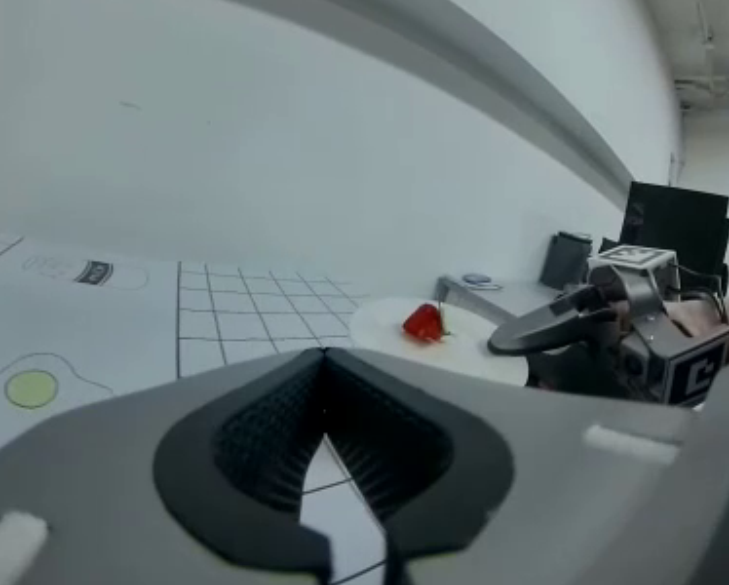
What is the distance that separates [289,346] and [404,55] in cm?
74.0

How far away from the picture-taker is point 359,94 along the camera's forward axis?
594 mm

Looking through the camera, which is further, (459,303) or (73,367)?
(459,303)

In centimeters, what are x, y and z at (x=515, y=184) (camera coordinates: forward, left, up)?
(101.8, -58.8, 38.5)

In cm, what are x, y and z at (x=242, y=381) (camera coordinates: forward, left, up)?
(8.8, 3.7, -2.9)

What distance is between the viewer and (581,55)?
78.4cm

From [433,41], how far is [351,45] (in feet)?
0.895

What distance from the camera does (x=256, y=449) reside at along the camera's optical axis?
79mm

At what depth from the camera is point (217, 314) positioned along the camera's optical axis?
0.392 meters

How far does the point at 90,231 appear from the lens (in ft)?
1.454

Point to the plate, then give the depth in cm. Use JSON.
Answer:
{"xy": [474, 346], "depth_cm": 26.8}

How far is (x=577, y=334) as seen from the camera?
0.752ft

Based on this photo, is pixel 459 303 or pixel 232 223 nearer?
pixel 232 223

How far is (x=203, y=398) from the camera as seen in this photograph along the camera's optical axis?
77 millimetres

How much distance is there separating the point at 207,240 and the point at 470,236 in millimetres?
826

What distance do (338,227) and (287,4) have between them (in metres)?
0.544

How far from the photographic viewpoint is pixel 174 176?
0.484 meters

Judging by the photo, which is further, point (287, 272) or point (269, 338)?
point (287, 272)
